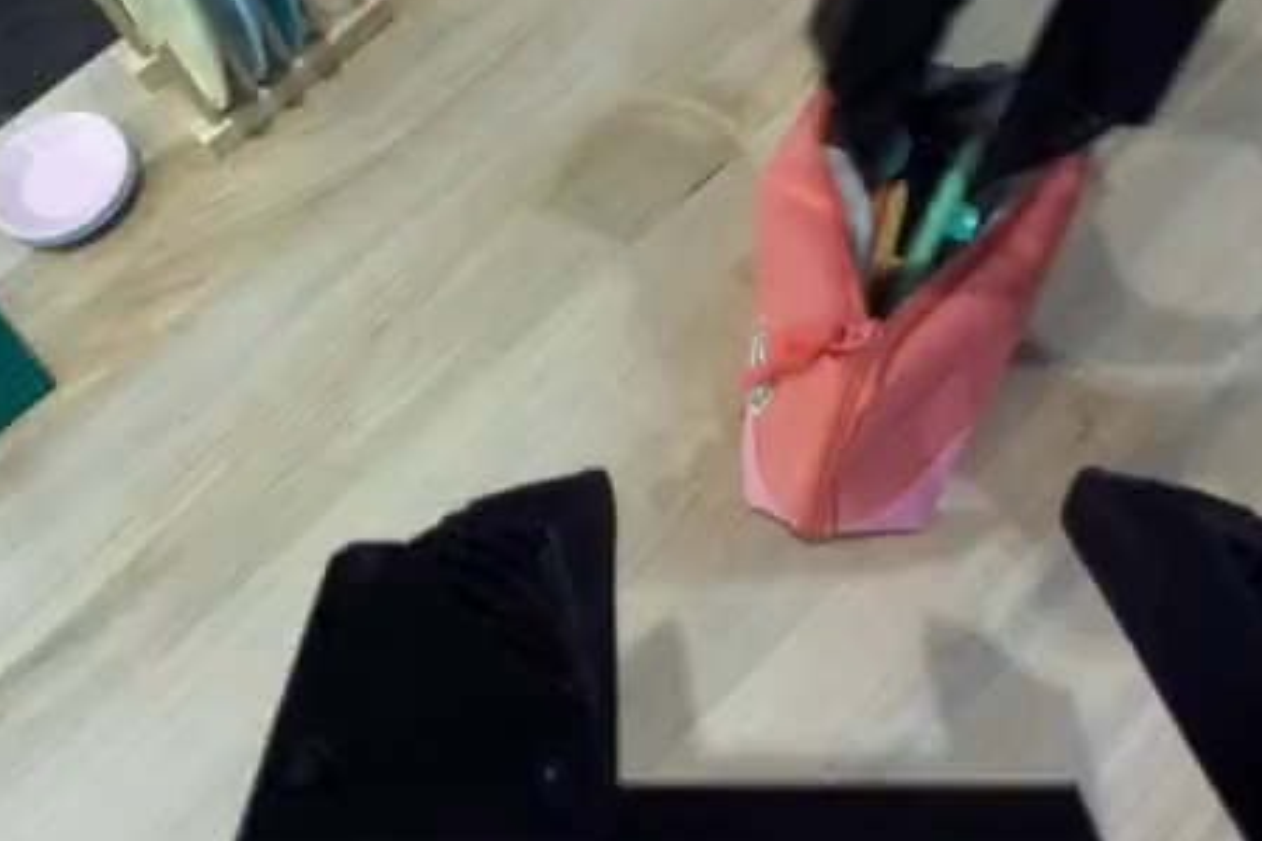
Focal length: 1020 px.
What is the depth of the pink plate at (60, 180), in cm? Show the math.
True size: about 7.8 cm
Opposite edges: (6, 232), (113, 125)
Apparent size = sqrt((113 - 6)^2 + (232 - 125)^2) = 151 px
Distance from the camera = focal length * true size / apparent size = 1020 * 7.8 / 151 = 52.7 cm
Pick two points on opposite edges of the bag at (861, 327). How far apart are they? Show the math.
True size: about 10.4 cm
Opposite edges: (756, 301), (1004, 363)
Apparent size = sqrt((1004 - 756)^2 + (363 - 301)^2) = 256 px
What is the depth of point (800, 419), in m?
0.38
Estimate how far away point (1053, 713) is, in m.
0.40
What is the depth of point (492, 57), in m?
0.55
